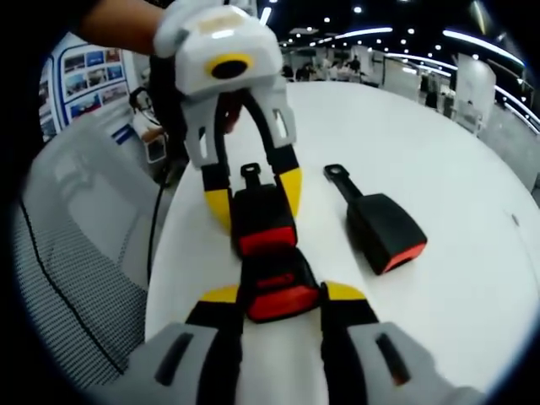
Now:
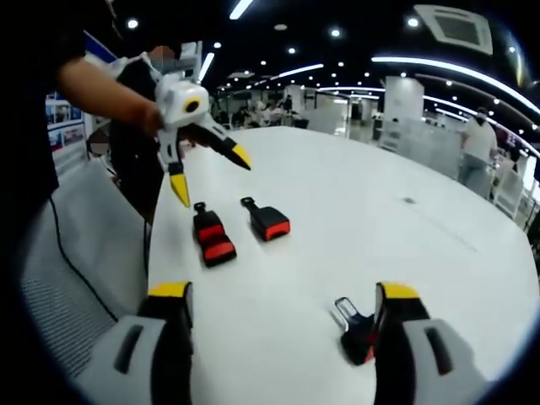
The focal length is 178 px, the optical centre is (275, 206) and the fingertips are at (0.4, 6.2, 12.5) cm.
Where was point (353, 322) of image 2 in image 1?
out of view
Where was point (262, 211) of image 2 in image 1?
[371, 203]
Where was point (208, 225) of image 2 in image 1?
[264, 227]
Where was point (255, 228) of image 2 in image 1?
[357, 236]
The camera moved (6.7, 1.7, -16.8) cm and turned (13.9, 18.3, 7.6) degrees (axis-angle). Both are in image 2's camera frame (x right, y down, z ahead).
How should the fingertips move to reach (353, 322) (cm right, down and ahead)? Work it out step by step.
In image 1: out of view, so can't triangulate
Depth ≈ 14.8 cm
Right of the camera ≈ 8.5 cm
Down from the camera ≈ 12.5 cm
From the fingertips = (right, down, depth) - fingertips = (8.5, 12.5, 14.8) - (0.4, 6.2, 12.5) = (8.1, 6.3, 2.3) cm
Between the fingers? no
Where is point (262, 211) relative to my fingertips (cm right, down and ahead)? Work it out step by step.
In image 1: (371, 203)
Lens distortion: too large to triangulate
Depth ≈ 32.6 cm
Right of the camera = (x - centre x) · depth / focal length = (262 - 275) · 32.6 / 178 = -2.4 cm
Down from the camera = (y - centre y) · depth / focal length = (211 - 206) · 32.6 / 178 = 0.9 cm
From the fingertips = (right, down, depth) - fingertips = (-2.4, 0.9, 32.6) - (0.4, 6.2, 12.5) = (-2.8, -5.3, 20.1) cm
Between the fingers? no
